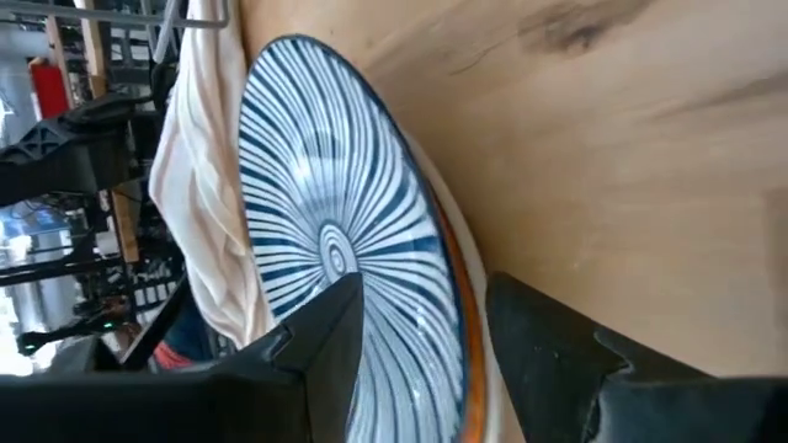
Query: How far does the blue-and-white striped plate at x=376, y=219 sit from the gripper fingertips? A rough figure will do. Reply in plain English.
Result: Around 2 inches, I'd say.
